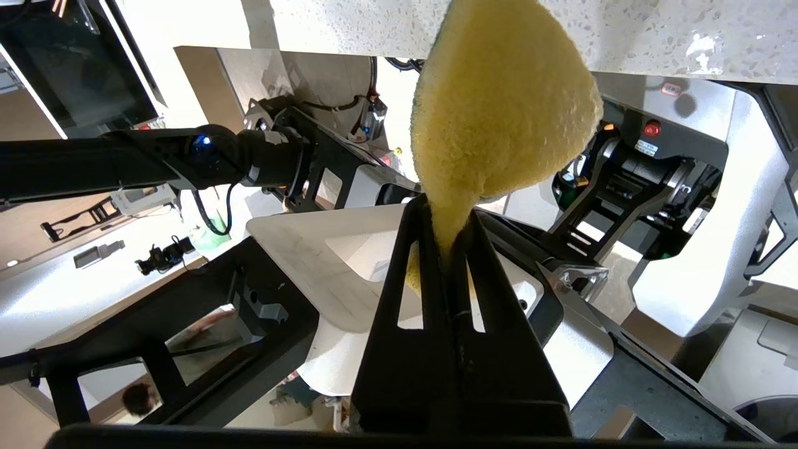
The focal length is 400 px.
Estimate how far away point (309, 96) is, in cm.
219.9
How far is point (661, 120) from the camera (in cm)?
76.9
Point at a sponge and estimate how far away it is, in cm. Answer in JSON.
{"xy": [499, 106], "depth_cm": 10.6}
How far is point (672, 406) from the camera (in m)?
0.328
